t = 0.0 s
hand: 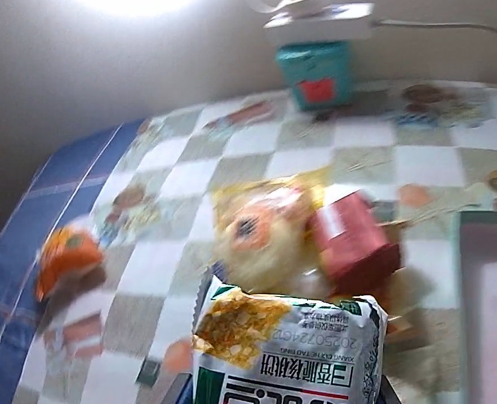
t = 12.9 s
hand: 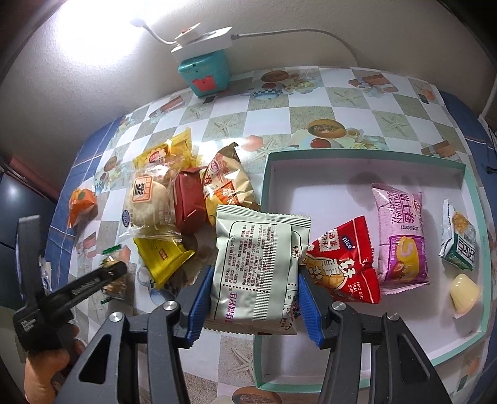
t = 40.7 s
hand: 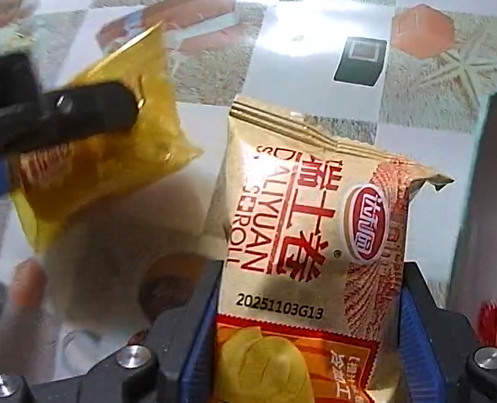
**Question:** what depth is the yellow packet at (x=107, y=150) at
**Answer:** approx. 177 mm

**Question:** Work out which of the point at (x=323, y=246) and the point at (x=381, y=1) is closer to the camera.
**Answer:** the point at (x=323, y=246)

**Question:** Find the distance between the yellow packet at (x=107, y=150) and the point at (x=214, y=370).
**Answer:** approx. 112 mm

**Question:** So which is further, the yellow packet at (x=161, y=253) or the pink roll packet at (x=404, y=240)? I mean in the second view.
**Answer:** the yellow packet

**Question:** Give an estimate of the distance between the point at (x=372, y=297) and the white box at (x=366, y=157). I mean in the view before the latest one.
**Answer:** approx. 145 mm

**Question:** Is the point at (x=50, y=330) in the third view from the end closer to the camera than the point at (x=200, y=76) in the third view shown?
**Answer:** no

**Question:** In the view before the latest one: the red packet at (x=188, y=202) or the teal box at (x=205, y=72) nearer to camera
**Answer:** the red packet

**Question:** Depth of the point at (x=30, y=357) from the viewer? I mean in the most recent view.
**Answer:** approx. 218 mm

